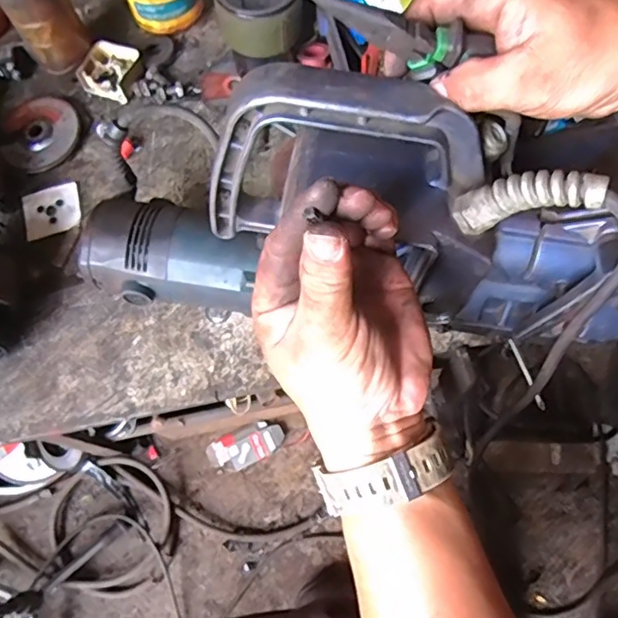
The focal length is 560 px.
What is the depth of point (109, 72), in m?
0.629
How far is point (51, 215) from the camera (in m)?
0.591
